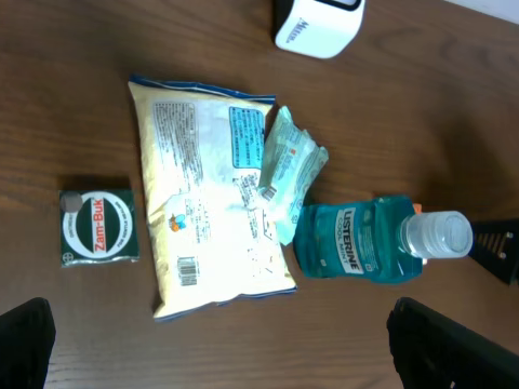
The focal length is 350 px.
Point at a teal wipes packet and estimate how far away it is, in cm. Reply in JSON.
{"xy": [295, 158], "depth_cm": 36.0}
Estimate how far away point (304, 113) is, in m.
0.415
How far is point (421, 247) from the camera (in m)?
0.245
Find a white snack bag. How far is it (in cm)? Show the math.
Location: (213, 237)
Edges: (201, 84), (225, 300)
Size in pixels = sqrt((225 - 201)^2 + (300 - 84)^2) = 217 px
Physical size: about 19.4 cm
Distance = focal length * physical size / size in pixels = 350 * 19.4 / 217 = 31.3 cm
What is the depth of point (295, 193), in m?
0.358
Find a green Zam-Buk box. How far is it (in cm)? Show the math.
Location: (96, 211)
Edges: (61, 229), (135, 226)
Size in pixels = sqrt((135 - 61)^2 + (229 - 226)^2) = 74 px
Physical size: about 5.9 cm
Distance = focal length * physical size / size in pixels = 350 * 5.9 / 74 = 27.9 cm
